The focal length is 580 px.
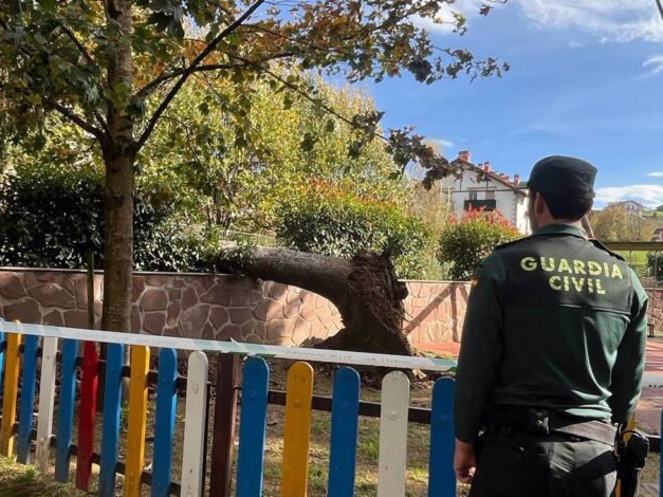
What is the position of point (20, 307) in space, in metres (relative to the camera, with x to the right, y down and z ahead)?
(-3.30, 0.62, 6.14)

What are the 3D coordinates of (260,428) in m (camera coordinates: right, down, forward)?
(-0.32, 0.82, 2.64)

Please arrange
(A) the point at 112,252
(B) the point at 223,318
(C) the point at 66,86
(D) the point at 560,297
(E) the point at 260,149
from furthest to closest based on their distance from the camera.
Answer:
(B) the point at 223,318 → (E) the point at 260,149 → (A) the point at 112,252 → (C) the point at 66,86 → (D) the point at 560,297

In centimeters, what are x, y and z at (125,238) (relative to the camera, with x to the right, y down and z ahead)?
(-172, -8, 483)

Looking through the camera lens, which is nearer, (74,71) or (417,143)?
(74,71)

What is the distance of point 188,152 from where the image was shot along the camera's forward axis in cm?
658

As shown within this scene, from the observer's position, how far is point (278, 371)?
703cm

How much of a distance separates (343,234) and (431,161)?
18.0 ft

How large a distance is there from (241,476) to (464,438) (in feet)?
4.11

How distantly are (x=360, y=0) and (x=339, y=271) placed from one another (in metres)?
3.17

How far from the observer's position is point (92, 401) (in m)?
3.26

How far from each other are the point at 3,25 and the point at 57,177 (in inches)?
132

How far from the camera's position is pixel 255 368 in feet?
8.56

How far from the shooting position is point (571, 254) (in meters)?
1.78

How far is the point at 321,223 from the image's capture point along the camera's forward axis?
10.4 m

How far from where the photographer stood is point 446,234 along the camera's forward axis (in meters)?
14.6

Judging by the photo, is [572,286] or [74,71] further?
[74,71]

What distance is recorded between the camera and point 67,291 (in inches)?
257

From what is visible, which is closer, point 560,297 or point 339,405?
point 560,297

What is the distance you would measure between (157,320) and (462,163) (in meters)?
4.23

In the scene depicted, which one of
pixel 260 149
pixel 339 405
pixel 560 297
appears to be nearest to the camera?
pixel 560 297

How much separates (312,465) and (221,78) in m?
4.64

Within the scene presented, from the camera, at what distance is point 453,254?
1438 cm
